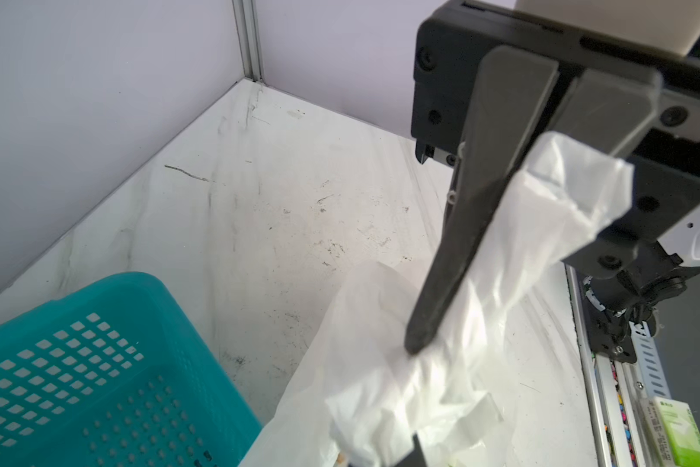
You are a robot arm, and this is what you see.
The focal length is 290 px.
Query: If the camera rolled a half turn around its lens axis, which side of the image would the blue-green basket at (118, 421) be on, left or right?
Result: right
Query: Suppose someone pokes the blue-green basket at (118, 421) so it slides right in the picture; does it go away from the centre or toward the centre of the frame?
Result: toward the centre
